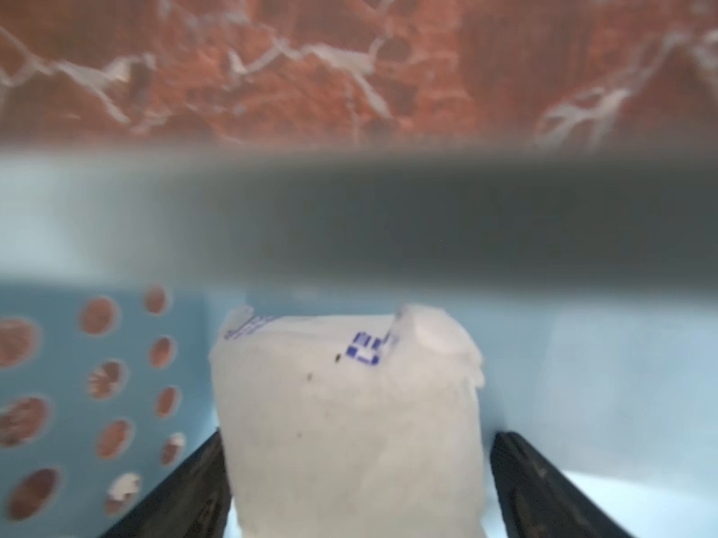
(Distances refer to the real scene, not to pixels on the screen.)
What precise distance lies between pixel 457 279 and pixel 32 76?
159 millimetres

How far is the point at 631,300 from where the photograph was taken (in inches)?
3.27

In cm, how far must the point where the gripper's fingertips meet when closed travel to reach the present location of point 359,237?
6.0

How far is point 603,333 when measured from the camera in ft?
0.280

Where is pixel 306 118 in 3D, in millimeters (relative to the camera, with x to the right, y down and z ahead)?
(-16, -43, 94)

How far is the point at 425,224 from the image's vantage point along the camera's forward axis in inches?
3.58

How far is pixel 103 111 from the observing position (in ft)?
0.347

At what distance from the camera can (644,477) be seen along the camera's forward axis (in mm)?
90

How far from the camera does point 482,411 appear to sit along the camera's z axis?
97 millimetres

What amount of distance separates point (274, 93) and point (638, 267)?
115 mm

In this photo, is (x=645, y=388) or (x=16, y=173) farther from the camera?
(x=16, y=173)

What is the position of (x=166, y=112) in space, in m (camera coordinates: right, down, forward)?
(-0.064, -0.048, 0.102)

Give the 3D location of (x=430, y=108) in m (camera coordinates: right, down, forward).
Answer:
(0.020, -0.043, 0.087)

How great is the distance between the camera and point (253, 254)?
0.341 ft

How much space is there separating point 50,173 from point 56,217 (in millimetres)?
15

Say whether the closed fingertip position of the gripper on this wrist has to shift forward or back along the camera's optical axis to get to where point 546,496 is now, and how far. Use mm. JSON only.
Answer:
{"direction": "back", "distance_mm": 25}

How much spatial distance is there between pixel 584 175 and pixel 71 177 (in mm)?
169

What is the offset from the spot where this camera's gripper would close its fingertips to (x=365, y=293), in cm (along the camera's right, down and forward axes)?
(0.0, -4.4, 0.3)

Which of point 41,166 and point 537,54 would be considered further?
point 41,166

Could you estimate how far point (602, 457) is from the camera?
9.2 cm

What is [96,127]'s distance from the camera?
0.107 m

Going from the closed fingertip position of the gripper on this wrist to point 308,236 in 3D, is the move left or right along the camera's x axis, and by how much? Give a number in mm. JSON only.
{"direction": "left", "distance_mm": 19}

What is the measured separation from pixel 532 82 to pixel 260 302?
4.05 inches

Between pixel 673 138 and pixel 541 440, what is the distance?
0.087 m
